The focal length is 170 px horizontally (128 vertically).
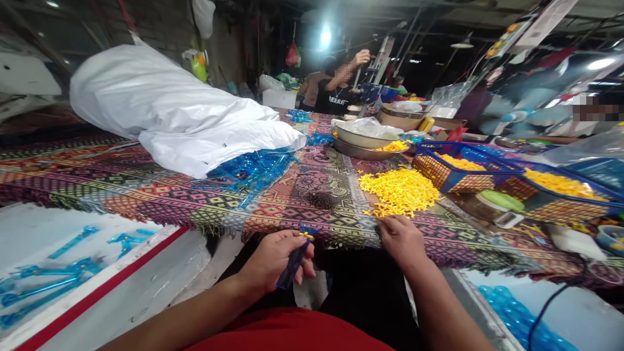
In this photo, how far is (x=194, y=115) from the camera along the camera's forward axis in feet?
1.385

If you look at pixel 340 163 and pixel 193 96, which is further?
pixel 340 163

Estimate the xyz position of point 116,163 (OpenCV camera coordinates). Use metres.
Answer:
(-0.568, -0.046, 0.442)

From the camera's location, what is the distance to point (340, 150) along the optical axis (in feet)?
2.477

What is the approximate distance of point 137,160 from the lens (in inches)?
18.64

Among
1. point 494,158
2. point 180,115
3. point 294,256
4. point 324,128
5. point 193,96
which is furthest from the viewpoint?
point 324,128

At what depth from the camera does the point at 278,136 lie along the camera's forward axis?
1.831 feet

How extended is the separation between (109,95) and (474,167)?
1097 mm

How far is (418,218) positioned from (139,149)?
0.909 m

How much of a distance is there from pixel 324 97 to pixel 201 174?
140.8 centimetres

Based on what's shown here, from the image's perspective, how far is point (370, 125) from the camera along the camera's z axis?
25.79 inches

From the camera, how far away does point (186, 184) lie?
0.419m

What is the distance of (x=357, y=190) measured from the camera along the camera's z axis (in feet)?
1.723

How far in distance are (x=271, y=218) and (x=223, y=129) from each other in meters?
0.348

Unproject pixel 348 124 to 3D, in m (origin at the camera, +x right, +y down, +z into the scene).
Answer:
(0.141, -0.265, 0.666)

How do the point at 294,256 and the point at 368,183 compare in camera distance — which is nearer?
the point at 294,256

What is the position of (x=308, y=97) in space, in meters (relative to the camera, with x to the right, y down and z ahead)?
(-0.053, -1.347, 2.169)

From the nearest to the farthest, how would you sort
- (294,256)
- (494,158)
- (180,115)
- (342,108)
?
(294,256) < (180,115) < (494,158) < (342,108)

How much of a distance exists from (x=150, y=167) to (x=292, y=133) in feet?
1.507

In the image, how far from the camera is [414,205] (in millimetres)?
488

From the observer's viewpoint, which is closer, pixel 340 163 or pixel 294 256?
pixel 294 256

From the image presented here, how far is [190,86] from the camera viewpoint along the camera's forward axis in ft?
1.759

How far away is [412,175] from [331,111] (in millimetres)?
1228
